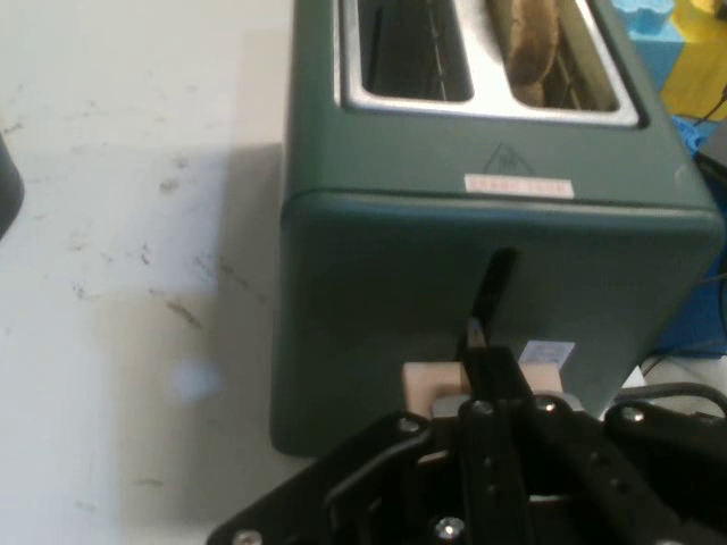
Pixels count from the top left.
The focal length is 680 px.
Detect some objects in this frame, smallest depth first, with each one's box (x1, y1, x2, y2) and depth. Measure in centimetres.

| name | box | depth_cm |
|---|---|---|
| green toaster | [271, 0, 725, 455] | 18.5 |
| bread slice | [487, 0, 560, 86] | 22.2 |
| green toaster | [0, 137, 24, 237] | 35.5 |
| blue plastic block | [612, 0, 684, 91] | 104.4 |
| yellow plastic block | [662, 0, 727, 121] | 111.1 |

